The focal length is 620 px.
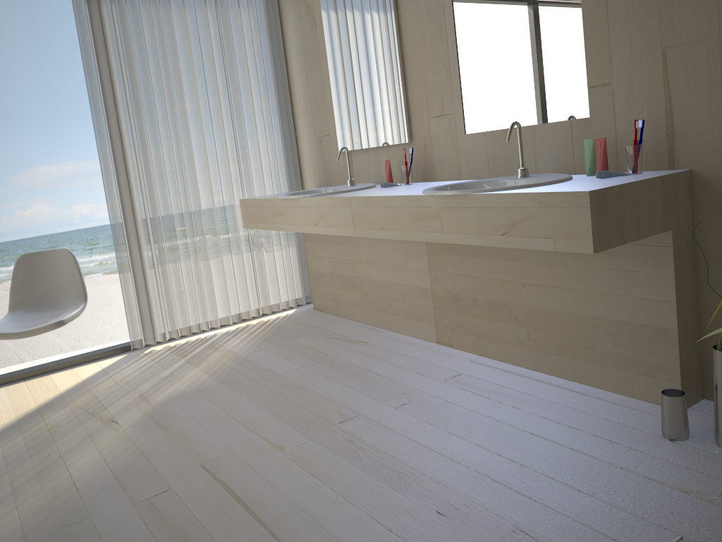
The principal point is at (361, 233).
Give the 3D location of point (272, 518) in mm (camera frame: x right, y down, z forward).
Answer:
(-242, 777, 1704)

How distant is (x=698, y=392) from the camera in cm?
208

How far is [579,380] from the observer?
2.35 metres

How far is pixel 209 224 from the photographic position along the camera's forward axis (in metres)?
3.71

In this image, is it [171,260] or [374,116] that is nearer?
[374,116]

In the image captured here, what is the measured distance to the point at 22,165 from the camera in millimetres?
12220

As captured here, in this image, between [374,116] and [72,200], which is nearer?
[374,116]

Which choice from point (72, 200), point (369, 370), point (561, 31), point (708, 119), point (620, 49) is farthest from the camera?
point (72, 200)

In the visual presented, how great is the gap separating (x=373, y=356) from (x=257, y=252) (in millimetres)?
1255

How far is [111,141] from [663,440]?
2966mm

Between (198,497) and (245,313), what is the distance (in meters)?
2.04

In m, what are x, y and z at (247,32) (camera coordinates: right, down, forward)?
(-0.69, -1.22, 3.79)

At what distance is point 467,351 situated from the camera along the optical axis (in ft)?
9.36

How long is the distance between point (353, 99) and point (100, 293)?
36.5ft

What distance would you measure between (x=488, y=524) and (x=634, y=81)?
149 centimetres

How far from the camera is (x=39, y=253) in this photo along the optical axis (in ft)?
10.0

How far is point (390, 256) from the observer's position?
3.22 metres

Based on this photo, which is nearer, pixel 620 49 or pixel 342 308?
pixel 620 49

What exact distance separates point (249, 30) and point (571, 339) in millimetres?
2614

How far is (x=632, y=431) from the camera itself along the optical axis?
1.94 meters

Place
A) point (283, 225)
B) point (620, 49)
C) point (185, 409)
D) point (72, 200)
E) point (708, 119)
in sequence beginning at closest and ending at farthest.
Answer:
1. point (708, 119)
2. point (620, 49)
3. point (185, 409)
4. point (283, 225)
5. point (72, 200)

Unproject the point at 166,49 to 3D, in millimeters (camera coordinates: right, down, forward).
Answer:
(-1103, -1047, 3545)

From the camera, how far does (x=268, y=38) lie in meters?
3.84
